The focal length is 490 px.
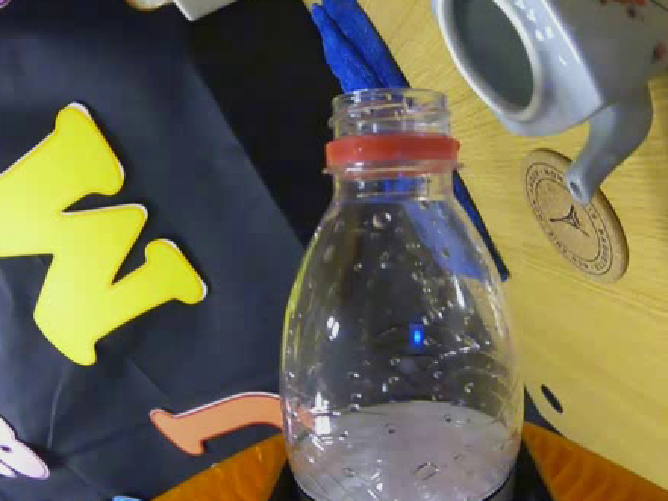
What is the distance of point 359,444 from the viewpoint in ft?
0.31

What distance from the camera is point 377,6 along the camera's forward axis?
1.206 ft

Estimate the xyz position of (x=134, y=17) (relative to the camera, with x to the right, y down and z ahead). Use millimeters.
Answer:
(-284, -347, 546)

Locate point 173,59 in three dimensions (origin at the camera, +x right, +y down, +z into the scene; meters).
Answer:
(-0.220, -0.279, 0.570)

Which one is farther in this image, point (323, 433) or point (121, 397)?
point (121, 397)

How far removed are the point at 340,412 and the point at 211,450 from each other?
777 millimetres

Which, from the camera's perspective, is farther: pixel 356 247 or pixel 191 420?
pixel 191 420

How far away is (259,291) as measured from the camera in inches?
25.88

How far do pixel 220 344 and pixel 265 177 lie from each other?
27.9 cm

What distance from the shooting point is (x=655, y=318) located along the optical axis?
22.5 centimetres

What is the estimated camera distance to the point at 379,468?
9.2 cm

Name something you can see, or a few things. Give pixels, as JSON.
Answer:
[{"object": "clear water bottle", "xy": [402, 342]}, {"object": "white flowered teapot", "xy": [556, 17]}, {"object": "round coaster", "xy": [574, 220]}]

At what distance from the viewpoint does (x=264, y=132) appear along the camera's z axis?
604mm

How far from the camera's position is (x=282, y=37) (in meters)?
0.58

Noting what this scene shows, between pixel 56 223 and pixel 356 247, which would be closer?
pixel 356 247

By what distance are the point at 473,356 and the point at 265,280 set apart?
0.57 metres

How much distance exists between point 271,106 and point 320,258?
0.55 meters

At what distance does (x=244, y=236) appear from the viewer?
63.4 centimetres
